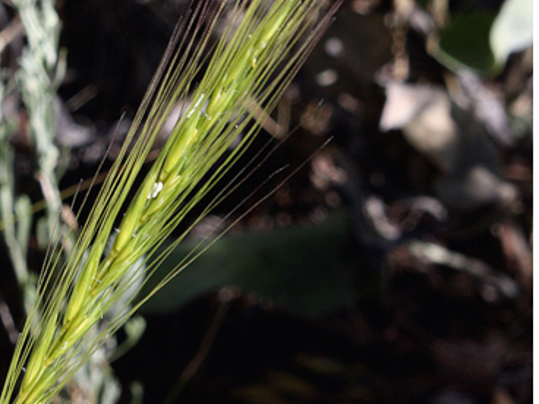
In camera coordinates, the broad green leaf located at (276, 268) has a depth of 217 millimeters.
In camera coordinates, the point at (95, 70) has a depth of 248 millimeters.
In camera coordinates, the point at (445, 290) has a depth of 235 millimeters.
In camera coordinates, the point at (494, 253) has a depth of 233 millimeters.
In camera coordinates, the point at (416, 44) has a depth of 228 millimeters.
